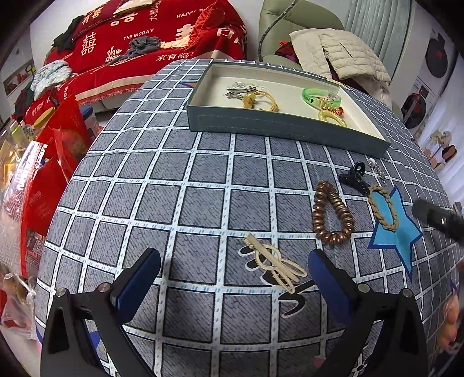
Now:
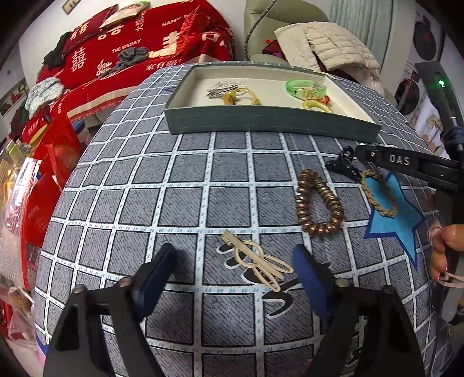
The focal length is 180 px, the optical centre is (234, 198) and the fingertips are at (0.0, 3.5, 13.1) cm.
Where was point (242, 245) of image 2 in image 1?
[263, 249]
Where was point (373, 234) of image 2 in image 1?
[376, 245]
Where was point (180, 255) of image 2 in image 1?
[202, 255]
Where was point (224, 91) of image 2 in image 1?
[243, 92]
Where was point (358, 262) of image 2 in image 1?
[362, 270]
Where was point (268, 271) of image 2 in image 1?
[285, 274]
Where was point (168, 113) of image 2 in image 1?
[189, 109]
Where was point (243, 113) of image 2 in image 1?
[264, 118]
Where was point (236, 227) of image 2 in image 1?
[257, 231]
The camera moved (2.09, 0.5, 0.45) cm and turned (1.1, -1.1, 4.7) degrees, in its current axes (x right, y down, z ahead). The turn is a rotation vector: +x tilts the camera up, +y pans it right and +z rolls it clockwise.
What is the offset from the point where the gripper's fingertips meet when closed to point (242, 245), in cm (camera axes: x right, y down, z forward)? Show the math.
Same point in image 1: (263, 249)
Lens distortion: small
Without the rotation = (263, 249) rotated by (-1.1, 1.1, -4.7) degrees = (271, 250)
Disparity in x = 271 - 242 = 29 px
Pixels from centre = 271 - 234 = 37 px
Depth = (focal length · move right - pixels from centre · move ahead) / disparity = (180 · 2.09 - 37 · 0.45) / 29 = (376.2 - 16.65) / 29 = 359.55 / 29 = 12.4 cm
Right of the camera = (x - centre x) · depth / focal length = (242 - 234) · 12.4 / 180 = 0.6 cm
Down from the camera = (y - centre y) · depth / focal length = (245 - 198) · 12.4 / 180 = 3.2 cm
Offset = (right, down, depth) - fingertips = (0.6, 3.2, 12.4) - (0.0, 3.5, 13.1) = (0.6, -0.3, -0.7) cm
Would closing now pinch that exact spot? yes
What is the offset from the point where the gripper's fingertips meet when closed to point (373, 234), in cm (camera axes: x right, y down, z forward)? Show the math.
Same point in image 1: (376, 245)
Lens distortion: too large to triangulate
Estimated depth ≈ 12.6 cm
Right of the camera ≈ 12.9 cm
Down from the camera ≈ 3.3 cm
Offset = (right, down, depth) - fingertips = (12.9, 3.3, 12.6) - (0.0, 3.5, 13.1) = (12.9, -0.2, -0.5) cm
Would closing now pinch that exact spot? no
